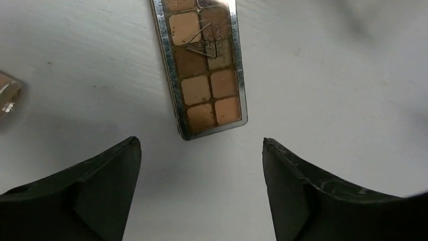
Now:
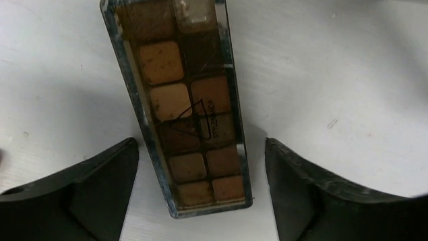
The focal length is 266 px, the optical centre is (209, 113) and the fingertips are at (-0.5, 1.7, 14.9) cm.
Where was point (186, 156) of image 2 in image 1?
[194, 79]
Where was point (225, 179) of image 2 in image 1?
[225, 101]
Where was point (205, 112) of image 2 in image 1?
[213, 36]
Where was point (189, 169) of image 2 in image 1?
[196, 94]
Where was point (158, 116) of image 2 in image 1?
[173, 40]
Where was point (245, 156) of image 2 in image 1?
[242, 81]
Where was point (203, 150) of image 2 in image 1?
[209, 72]
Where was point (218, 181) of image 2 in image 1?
[219, 103]
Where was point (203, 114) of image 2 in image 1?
[210, 39]
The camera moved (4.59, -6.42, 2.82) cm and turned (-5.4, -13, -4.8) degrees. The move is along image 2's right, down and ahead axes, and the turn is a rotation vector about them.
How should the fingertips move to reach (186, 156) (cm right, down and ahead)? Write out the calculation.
In image 1: (194, 79)
Lens distortion: small
With the camera's turn undone = (194, 79) rotated by (5.4, 13, 4.8) degrees = (259, 54)
Disparity in y = 54 - 156 = -102 px
Pixels from centre = 54 - 113 = -59 px
Depth = (focal length * move down - pixels from centre * move ahead) / disparity = (266 * (-6.42) - (-59) * 2.82) / (-102) = (-1707.72 - (-166.38)) / (-102) = -1541.34 / (-102) = 15.1 cm
Right of the camera = (x - centre x) * depth / focal length = (186 - 209) * 15.1 / 266 = -1.3 cm
Down from the camera = (y - centre y) * depth / focal length = (156 - 113) * 15.1 / 266 = 2.4 cm
Offset = (right, down, depth) - fingertips = (-1.3, 2.4, 15.1) - (-0.5, 1.7, 14.9) = (-0.8, 0.7, 0.2) cm
Between the fingers? yes
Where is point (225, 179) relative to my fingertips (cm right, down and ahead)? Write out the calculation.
In image 1: (225, 101)
Lens distortion: small
With the camera's turn undone = (225, 101) rotated by (5.4, 13, 4.8) degrees = (290, 79)
Disparity in y = 79 - 179 = -100 px
Pixels from centre = 79 - 113 = -34 px
Depth = (focal length * move down - pixels from centre * move ahead) / disparity = (266 * (-6.42) - (-34) * 2.82) / (-100) = (-1707.72 - (-95.88)) / (-100) = -1611.84 / (-100) = 16.1 cm
Right of the camera = (x - centre x) * depth / focal length = (225 - 209) * 16.1 / 266 = 1.0 cm
Down from the camera = (y - centre y) * depth / focal length = (179 - 113) * 16.1 / 266 = 4.0 cm
Offset = (right, down, depth) - fingertips = (1.0, 4.0, 16.1) - (-0.5, 1.7, 14.9) = (1.5, 2.3, 1.2) cm
Between the fingers? no
